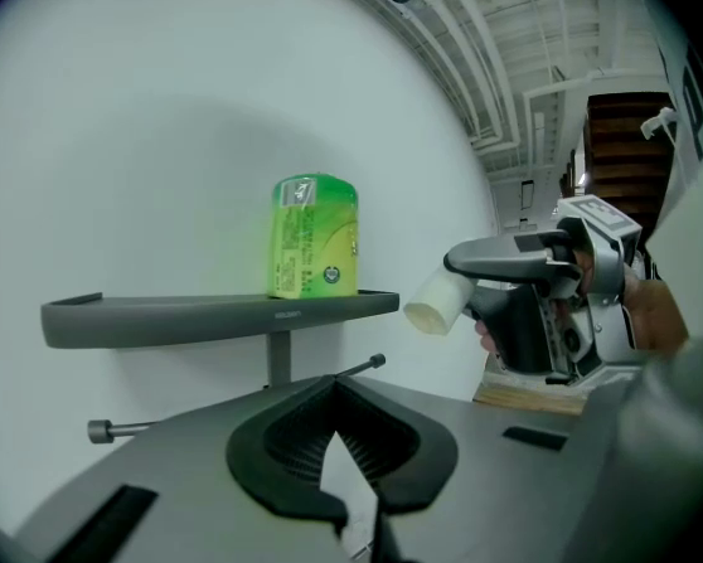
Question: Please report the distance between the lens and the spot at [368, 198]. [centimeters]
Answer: 31.4 cm

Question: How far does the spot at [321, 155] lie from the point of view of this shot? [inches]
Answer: 9.6 in

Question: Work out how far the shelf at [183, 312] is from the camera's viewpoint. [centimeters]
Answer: 7.6 cm

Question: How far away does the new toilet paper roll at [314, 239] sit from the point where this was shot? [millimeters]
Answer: 142 mm

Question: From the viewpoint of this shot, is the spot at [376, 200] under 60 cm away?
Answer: yes

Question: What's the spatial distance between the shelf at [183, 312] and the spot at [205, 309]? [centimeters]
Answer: 1.2 cm

